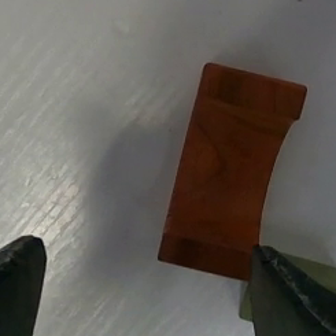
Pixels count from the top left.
The estimate for the length of the orange arch block seen at (231, 170) is six centimetres.
The true width of the orange arch block seen at (231, 170) is three centimetres.
Measured from the camera, the orange arch block seen at (231, 170) is seventeen centimetres away.
